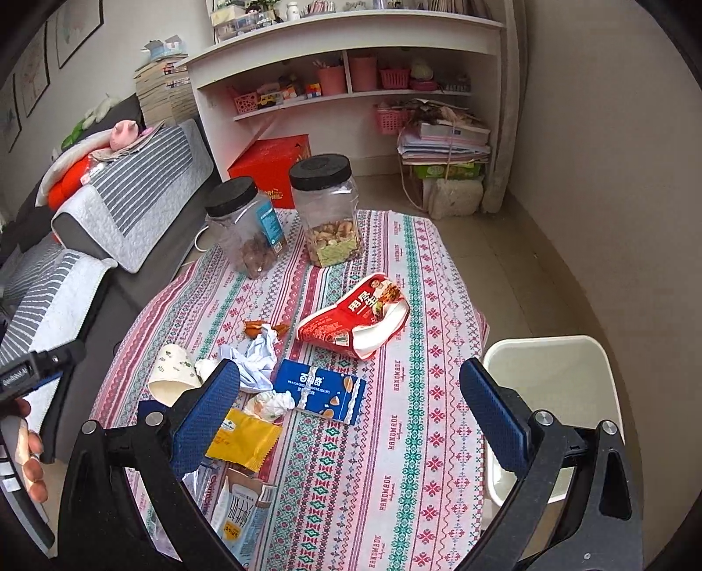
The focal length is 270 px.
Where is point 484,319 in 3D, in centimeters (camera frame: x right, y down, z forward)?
(21.9, 5.4, 40.5)

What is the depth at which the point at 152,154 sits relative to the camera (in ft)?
2.21

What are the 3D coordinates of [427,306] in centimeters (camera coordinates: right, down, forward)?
(10.8, 2.8, 37.5)

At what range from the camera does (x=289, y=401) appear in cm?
27.0

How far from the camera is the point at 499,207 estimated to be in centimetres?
88.8

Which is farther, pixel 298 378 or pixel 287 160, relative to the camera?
pixel 287 160

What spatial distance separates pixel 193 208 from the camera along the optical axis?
97.1 cm

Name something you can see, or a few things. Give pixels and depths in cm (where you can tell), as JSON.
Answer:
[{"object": "blue biscuit box", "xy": [320, 390], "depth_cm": 29.4}, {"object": "white bin", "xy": [553, 395], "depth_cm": 37.2}, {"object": "drink pouch", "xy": [237, 514]}, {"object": "grey sofa", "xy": [85, 240]}, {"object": "red box", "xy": [272, 167], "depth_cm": 87.6}, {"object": "patterned tablecloth", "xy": [407, 395], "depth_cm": 29.6}]

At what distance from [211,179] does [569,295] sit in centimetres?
148.5

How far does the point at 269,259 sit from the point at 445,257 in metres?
0.32

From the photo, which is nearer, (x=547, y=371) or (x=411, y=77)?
(x=547, y=371)

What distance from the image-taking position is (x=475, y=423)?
25.6cm

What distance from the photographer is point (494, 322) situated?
635 mm

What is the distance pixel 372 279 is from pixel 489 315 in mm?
448

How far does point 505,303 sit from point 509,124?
578 mm

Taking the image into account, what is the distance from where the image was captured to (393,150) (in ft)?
3.86

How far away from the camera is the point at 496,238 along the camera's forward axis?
0.85 m

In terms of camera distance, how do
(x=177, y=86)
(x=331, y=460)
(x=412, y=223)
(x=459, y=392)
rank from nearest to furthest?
(x=331, y=460) → (x=459, y=392) → (x=412, y=223) → (x=177, y=86)
